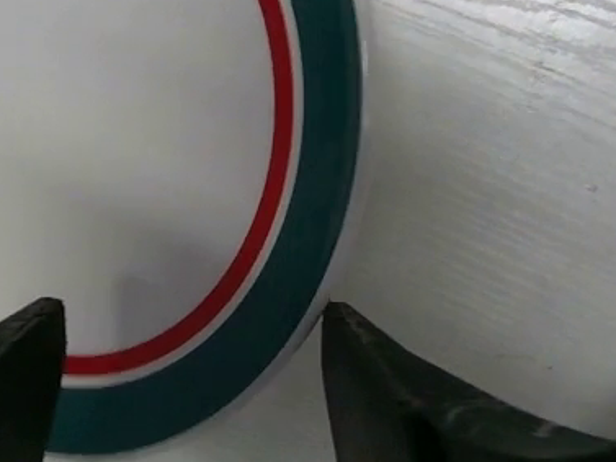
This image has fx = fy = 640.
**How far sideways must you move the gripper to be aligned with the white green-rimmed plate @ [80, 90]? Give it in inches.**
Left 1.4 in.

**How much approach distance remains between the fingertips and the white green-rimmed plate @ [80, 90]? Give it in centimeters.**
Roughly 7.9 cm.

